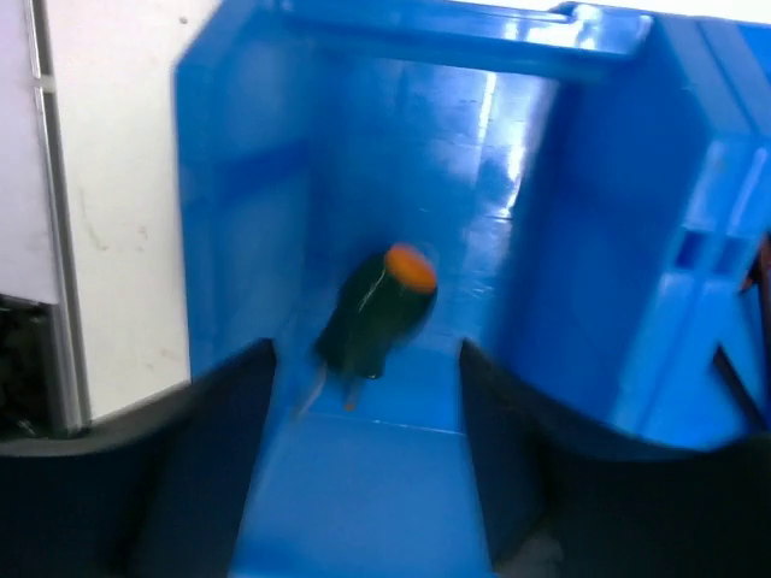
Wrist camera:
[request] Distance from the end of the fingers to the blue bin near (566, 153), please. In mm, please.
[reply] 137 mm.
